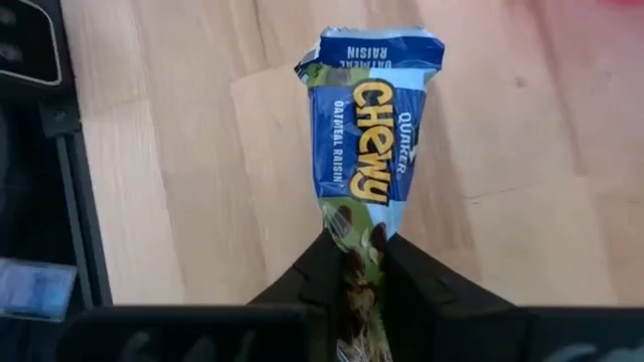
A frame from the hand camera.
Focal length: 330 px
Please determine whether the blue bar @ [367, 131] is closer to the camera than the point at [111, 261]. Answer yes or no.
Yes
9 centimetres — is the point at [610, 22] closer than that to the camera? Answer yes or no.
No
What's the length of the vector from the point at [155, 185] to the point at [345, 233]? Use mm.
113
